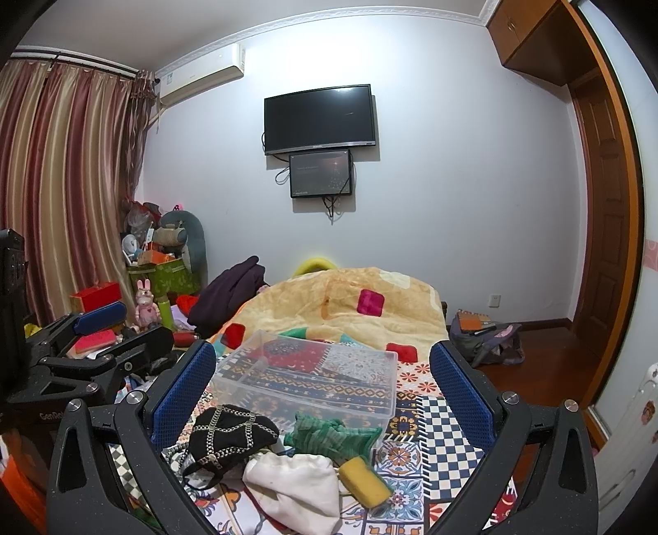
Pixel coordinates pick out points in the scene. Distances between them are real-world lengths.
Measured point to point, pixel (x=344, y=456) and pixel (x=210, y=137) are 2.09 metres apart.
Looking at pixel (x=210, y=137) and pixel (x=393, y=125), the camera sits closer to pixel (x=393, y=125).
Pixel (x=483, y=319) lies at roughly 1.31 metres from the camera.
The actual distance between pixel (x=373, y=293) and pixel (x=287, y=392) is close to 0.52 metres.
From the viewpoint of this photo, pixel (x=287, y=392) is 0.39 metres away.
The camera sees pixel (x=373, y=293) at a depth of 0.84 metres.
